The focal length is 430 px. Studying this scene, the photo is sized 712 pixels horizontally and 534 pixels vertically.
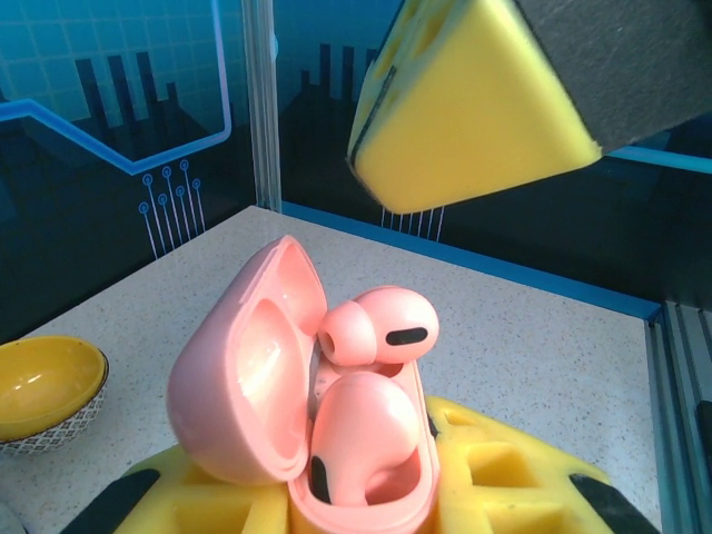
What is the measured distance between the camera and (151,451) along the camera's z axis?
41.1 cm

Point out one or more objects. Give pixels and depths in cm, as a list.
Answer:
- open pink case (239,377): 5.1 cm

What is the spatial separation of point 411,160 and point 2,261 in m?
0.593

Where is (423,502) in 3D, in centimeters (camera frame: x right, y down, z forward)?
(0.9, 3.0, 5.4)

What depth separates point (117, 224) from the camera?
0.618 meters

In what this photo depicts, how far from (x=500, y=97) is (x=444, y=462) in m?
0.056

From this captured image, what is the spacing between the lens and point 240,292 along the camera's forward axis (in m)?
0.065

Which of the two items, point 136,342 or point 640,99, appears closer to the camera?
point 640,99

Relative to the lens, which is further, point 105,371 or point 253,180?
point 253,180

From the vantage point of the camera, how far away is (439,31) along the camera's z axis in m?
0.071

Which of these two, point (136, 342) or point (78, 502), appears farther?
point (136, 342)

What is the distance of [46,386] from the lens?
0.423 m

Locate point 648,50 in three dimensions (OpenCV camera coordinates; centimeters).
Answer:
(4.8, -3.5, 7.0)

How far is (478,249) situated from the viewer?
760 mm

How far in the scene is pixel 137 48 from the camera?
0.572 m

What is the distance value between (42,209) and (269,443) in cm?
60.7

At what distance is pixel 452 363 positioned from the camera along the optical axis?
52.7 centimetres

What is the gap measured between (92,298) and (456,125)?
2.148 feet
